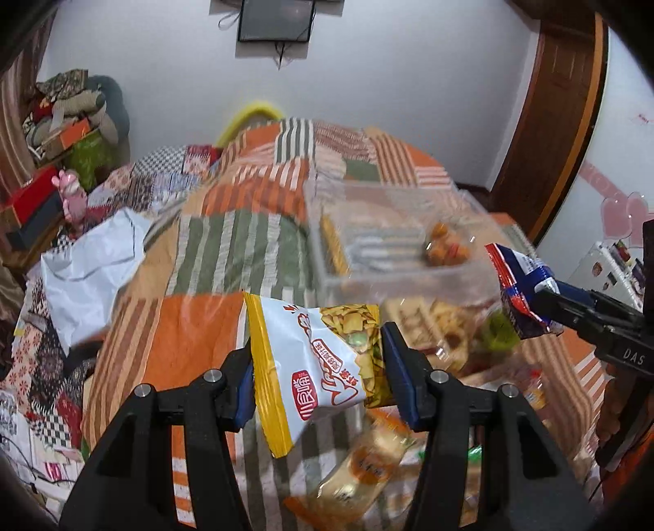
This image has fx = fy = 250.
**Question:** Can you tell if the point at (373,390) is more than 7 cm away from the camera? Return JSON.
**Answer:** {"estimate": true}

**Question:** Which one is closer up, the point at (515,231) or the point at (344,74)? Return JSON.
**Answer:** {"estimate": "point at (515,231)"}

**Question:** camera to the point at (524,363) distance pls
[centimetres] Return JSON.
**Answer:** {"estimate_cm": 20.8}

